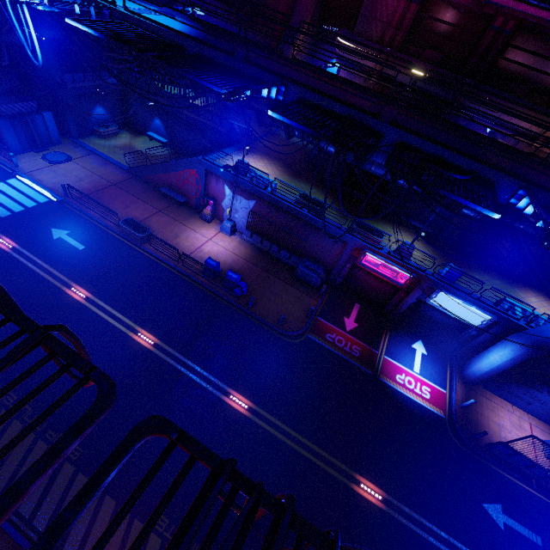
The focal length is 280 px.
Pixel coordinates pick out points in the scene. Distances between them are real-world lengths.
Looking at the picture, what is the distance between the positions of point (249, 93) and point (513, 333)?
2049 cm

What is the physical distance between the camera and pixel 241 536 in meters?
1.64

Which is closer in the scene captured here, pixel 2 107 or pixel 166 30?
pixel 166 30

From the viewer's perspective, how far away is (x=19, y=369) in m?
12.9

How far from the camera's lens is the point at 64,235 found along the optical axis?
1878 centimetres

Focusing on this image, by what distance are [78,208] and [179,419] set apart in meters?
17.3

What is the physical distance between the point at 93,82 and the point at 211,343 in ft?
88.8

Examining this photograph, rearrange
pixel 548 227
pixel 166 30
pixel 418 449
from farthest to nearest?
1. pixel 418 449
2. pixel 166 30
3. pixel 548 227

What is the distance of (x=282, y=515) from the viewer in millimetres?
1705

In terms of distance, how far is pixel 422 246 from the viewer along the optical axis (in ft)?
67.2

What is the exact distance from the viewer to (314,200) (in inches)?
763

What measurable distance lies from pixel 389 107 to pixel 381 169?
2.25m

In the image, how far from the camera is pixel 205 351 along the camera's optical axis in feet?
51.5

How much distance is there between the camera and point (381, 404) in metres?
16.2

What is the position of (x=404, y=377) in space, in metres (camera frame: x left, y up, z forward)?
(-8.35, -6.63, 17.75)

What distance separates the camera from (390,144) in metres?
7.74

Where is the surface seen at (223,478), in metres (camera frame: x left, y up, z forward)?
(0.32, -1.28, 1.73)

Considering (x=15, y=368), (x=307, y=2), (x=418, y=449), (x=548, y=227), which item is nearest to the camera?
(x=548, y=227)

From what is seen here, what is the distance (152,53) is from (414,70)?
47.1ft

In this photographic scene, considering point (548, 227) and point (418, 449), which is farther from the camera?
point (418, 449)

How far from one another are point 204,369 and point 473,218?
1423 cm

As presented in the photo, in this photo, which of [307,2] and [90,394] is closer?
[90,394]

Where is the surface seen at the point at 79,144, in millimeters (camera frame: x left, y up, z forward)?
(18551, 12354, 26094)
